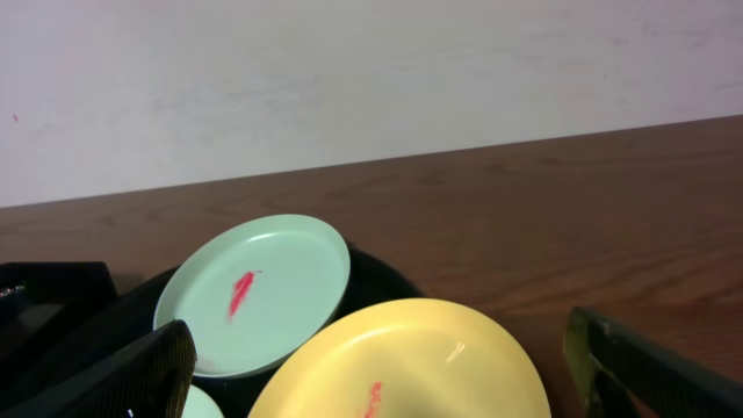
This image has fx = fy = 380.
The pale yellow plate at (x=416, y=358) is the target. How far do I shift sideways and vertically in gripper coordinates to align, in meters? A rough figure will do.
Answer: Right: 0.03 m / down: 0.13 m.
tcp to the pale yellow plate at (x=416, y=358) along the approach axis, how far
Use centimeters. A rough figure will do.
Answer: Around 12 cm.
